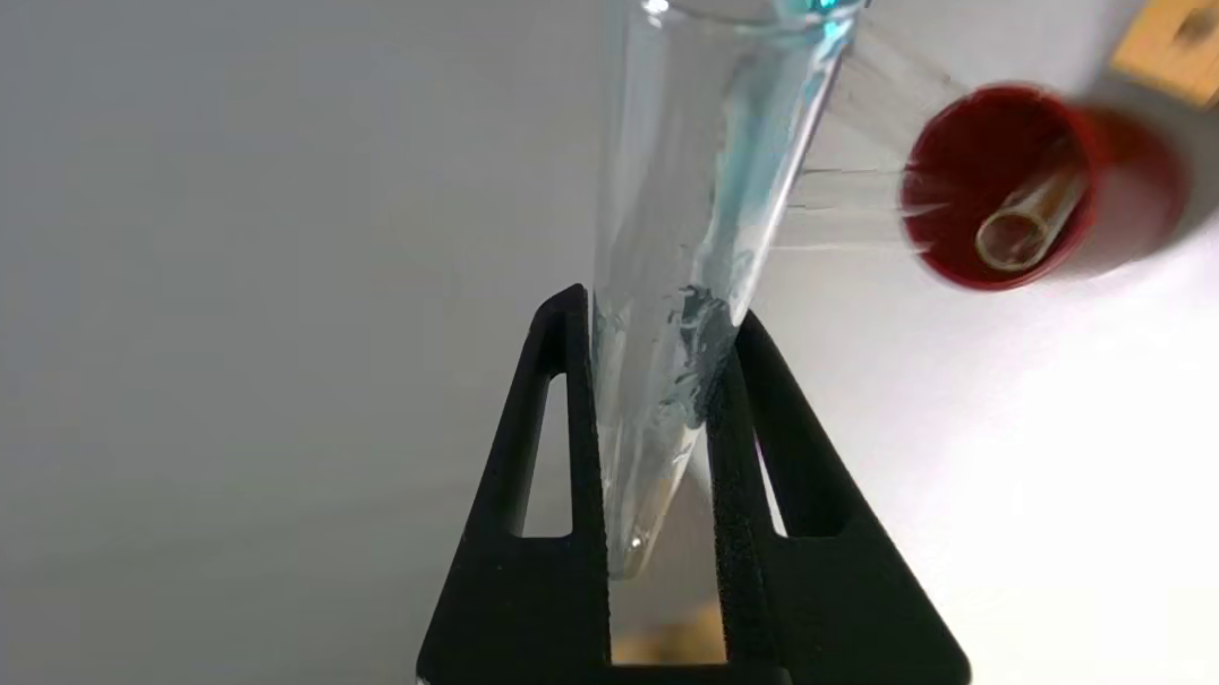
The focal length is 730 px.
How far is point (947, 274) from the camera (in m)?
0.313
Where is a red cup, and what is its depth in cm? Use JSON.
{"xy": [988, 140], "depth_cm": 31.4}
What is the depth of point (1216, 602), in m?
0.313
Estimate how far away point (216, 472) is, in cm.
45.4
